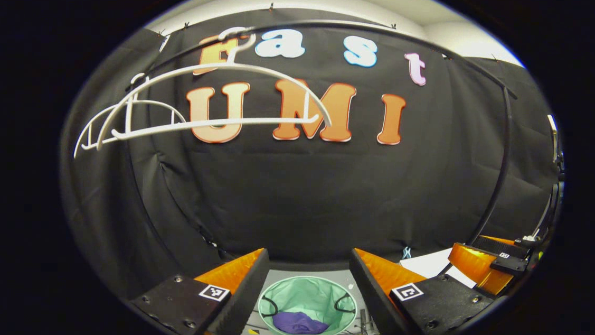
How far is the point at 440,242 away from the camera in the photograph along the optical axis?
2.631 feet

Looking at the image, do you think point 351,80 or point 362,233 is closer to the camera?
point 351,80

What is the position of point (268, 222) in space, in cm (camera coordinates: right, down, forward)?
(-16.4, 33.8, 87.5)

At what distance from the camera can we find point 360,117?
0.698m

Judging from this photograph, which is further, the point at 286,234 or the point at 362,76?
the point at 286,234

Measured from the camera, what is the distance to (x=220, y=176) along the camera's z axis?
30.93 inches

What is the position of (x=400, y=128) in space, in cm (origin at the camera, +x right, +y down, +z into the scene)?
(50.8, -22.9, 71.2)

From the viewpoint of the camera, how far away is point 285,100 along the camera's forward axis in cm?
66.1

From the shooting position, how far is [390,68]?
61.6 centimetres

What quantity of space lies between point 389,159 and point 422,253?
92.3cm

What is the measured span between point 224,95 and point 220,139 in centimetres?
22.6

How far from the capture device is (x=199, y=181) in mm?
796

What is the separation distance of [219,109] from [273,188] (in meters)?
0.493

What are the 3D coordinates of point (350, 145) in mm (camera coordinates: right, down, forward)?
(239, -116, 739)

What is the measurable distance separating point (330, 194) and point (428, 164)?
23.59 inches

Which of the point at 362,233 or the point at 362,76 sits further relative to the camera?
the point at 362,233

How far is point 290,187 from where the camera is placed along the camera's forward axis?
80.4cm

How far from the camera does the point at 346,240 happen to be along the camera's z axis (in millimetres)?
880

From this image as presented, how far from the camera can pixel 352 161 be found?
758 millimetres

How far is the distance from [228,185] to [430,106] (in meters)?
1.190

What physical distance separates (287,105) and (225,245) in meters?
0.994
